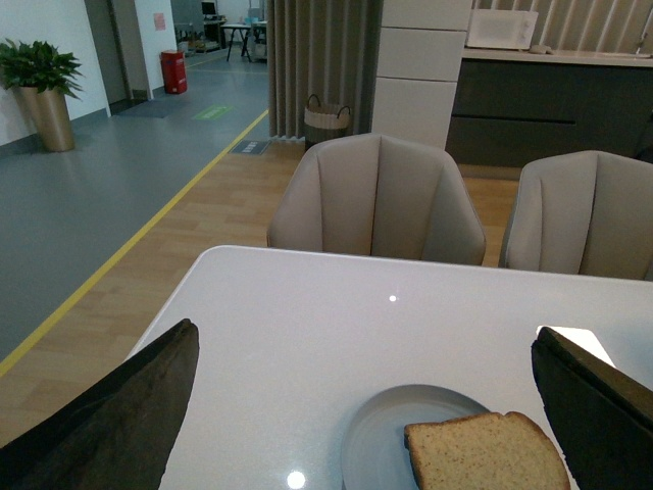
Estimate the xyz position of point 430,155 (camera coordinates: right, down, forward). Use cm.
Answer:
(21.8, -20.0, 85.4)

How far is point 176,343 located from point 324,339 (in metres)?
0.536

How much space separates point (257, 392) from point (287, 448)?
91 millimetres

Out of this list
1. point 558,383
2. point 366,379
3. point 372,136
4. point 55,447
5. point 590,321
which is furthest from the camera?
point 372,136

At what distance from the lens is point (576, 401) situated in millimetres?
83

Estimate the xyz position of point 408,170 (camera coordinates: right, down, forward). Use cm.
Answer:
(17.6, -17.0, 86.6)

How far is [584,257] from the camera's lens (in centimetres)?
89.0

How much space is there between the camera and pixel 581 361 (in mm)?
84

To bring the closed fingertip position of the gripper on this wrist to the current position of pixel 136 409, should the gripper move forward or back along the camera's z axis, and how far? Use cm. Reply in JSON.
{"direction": "back", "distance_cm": 2.9}

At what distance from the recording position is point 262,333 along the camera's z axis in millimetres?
623

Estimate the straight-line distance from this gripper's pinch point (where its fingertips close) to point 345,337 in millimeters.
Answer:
526

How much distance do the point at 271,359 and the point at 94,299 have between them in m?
1.526

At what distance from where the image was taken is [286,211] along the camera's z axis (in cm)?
87.2

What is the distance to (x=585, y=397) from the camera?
0.081 meters

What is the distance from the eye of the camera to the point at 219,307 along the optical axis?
0.676 metres

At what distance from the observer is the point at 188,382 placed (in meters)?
0.094

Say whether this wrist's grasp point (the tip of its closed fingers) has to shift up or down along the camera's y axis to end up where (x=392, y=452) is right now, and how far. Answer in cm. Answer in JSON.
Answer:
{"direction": "down", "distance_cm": 19.8}

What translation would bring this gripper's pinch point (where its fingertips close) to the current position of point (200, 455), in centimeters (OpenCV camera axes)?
(-14.6, 20.3, 34.1)

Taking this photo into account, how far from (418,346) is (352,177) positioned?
415mm

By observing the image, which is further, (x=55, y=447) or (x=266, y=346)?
(x=266, y=346)

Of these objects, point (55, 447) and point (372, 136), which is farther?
point (372, 136)

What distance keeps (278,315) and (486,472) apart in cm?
37.1

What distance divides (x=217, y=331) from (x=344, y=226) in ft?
1.286

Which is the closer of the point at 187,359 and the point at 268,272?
the point at 187,359

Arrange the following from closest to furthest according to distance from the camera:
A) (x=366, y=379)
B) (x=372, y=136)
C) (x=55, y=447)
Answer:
1. (x=55, y=447)
2. (x=366, y=379)
3. (x=372, y=136)

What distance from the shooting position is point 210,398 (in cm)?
51.1

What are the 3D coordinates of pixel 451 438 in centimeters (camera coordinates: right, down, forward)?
(13.3, 19.9, 42.9)
